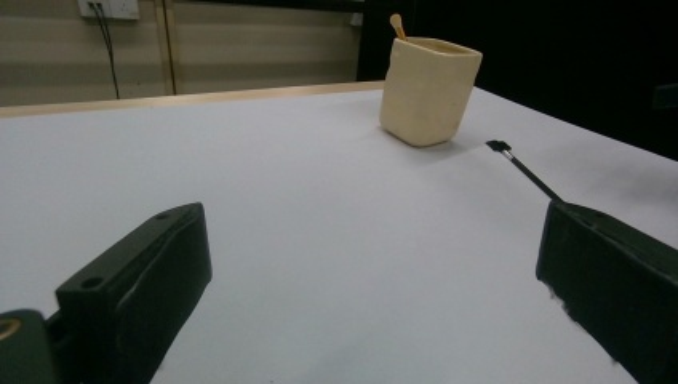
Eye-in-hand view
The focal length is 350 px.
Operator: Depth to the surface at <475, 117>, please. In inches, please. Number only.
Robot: 21.5
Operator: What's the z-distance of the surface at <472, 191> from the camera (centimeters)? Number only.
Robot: 34.8
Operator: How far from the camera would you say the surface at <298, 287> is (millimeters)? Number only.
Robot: 216
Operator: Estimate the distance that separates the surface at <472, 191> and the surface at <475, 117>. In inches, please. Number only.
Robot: 9.6
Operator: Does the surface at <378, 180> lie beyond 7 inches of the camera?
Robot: Yes.
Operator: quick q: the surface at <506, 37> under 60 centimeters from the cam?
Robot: No.
